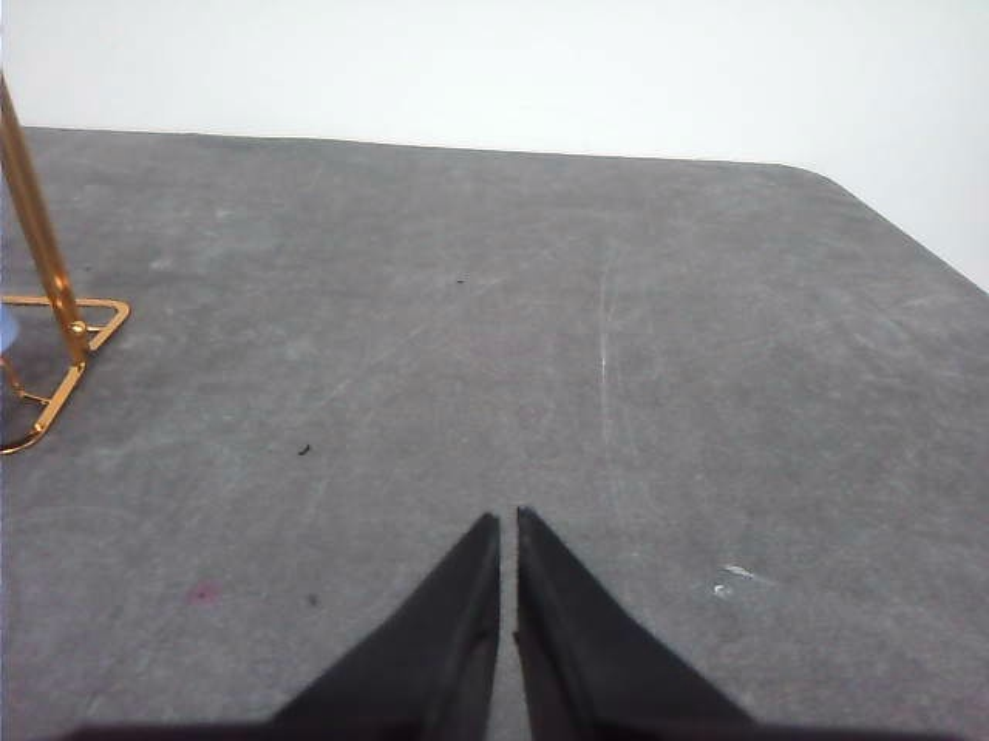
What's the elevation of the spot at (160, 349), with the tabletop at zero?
It's 0.0 centimetres up.
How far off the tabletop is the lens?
It's 20.6 centimetres up.
